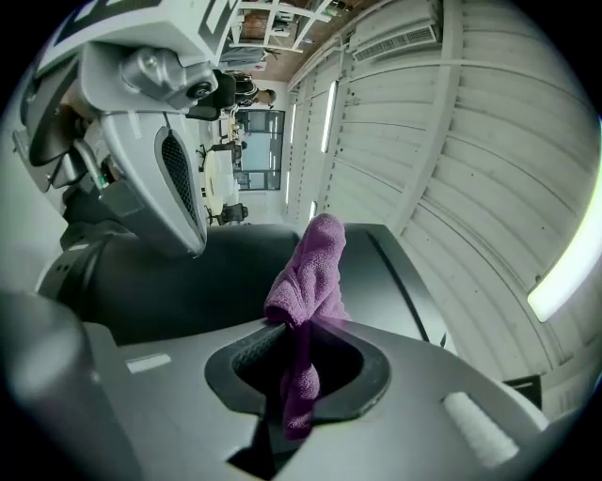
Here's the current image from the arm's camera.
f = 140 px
farther from camera: the cloth at <307, 283> or point <237, 253>? Answer: point <237, 253>
Pick the nearer of point <330, 241> and point <324, 201>. Answer: point <330, 241>
Which is farther away in this picture, point <208, 323> or the screen at <188, 273>? Answer: the screen at <188, 273>
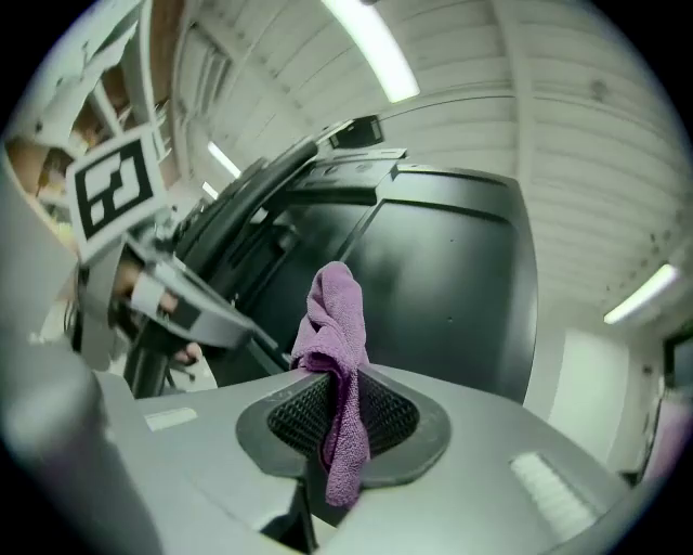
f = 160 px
farther from camera: point <408, 203> or the cloth at <334, 337>? Answer: point <408, 203>
Pick the nearer of point <354, 273> and point <419, 322>. Answer: point <419, 322>
Which is farther away in this picture, point <439, 207> or the screen at <455, 283>? Answer: point <439, 207>
